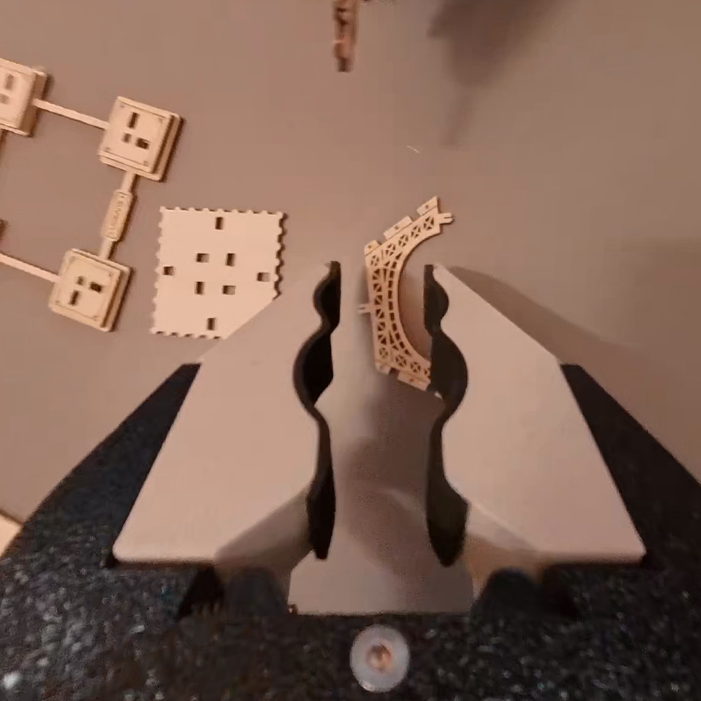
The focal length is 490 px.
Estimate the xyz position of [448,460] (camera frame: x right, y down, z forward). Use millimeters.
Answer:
(16, 17, 76)

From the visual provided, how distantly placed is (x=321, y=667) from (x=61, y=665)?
1.12 inches

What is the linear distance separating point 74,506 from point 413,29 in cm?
17.0

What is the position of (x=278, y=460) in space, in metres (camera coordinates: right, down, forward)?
(-0.011, 0.017, 0.078)

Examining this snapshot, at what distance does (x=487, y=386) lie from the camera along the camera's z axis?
9.0 centimetres

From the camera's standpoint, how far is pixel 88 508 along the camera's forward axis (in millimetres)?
73

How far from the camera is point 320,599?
179mm

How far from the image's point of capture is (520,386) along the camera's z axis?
0.089 meters

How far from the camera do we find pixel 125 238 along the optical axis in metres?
0.189

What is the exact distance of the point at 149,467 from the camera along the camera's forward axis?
0.078 meters

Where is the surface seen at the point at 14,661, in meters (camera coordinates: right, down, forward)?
(-0.036, 0.033, 0.058)

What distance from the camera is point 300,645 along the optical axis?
0.176 ft

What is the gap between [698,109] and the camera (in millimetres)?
143

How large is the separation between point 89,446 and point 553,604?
181 mm

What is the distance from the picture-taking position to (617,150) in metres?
0.149
